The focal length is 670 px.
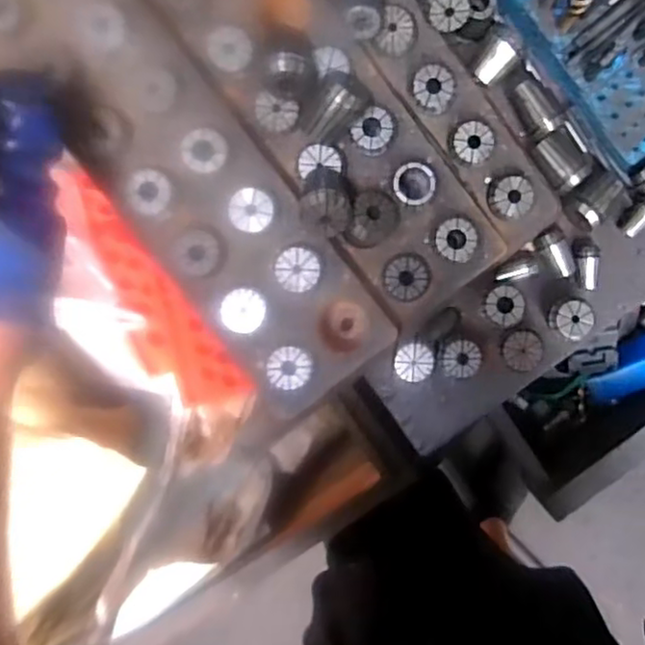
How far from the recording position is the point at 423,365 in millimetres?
465

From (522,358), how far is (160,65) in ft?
0.972

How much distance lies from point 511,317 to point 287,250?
160 mm

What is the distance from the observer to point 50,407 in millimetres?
767

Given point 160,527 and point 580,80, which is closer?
point 580,80

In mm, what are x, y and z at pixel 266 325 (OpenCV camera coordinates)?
(-30, 2, 438)

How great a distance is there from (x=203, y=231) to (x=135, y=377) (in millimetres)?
430

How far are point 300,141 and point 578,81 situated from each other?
19.9 cm

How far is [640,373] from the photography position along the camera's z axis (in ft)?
1.850

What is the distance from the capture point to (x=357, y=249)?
45.6 cm

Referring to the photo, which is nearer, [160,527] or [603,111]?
[603,111]

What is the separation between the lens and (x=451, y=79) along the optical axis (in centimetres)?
44.5

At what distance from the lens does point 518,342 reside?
45.5cm

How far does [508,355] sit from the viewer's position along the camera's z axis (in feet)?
1.507

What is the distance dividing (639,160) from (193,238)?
12.64 inches

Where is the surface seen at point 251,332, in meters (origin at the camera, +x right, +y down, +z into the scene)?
(-0.039, 0.006, 0.437)

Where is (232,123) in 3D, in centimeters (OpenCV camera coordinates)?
(-5.0, -12.2, 43.1)

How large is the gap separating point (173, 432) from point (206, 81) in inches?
19.30

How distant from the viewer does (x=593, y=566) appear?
127.5cm

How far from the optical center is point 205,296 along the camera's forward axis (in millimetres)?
439

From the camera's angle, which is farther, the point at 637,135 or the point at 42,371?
the point at 42,371
